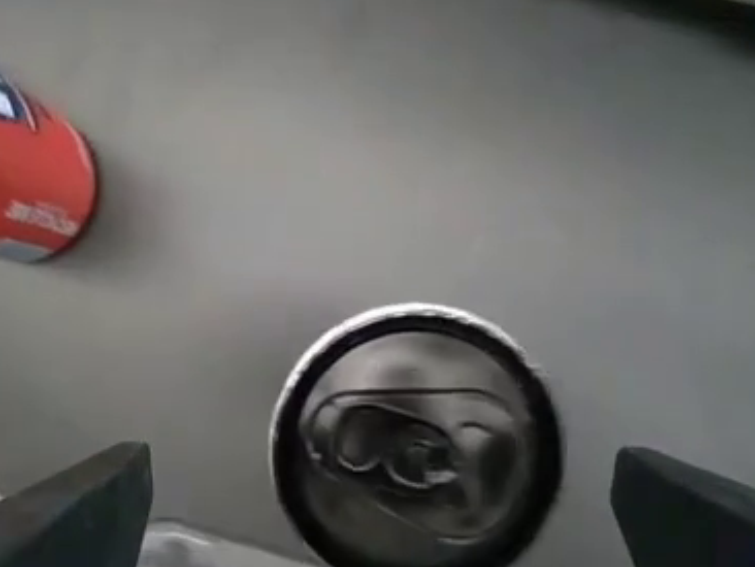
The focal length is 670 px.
To be level with the grey-topped can at (417, 448), the gripper must still advance 0.5 inches.
